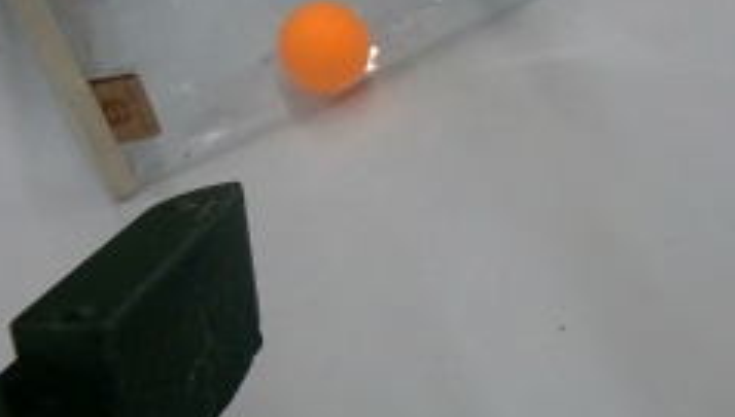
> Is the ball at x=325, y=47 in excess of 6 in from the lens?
yes
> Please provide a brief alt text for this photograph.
Gripper near an orange ball
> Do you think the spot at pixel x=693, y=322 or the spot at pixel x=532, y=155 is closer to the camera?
spot at pixel x=693, y=322
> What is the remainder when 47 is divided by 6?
The remainder when 47 is divided by 6 is 5.
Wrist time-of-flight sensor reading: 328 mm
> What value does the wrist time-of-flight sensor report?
328 mm
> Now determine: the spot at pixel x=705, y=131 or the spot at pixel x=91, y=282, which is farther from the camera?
spot at pixel x=705, y=131
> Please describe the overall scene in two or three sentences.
A dark gripper finger extends from the lower left over a plain, pale surface. Near the top, a bright orange ball rests on or within clear plastic material, beside a pale strip and a small brown patch with a dark marking.
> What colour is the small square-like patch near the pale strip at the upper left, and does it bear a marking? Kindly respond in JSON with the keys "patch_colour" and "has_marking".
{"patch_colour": "brown", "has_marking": true}
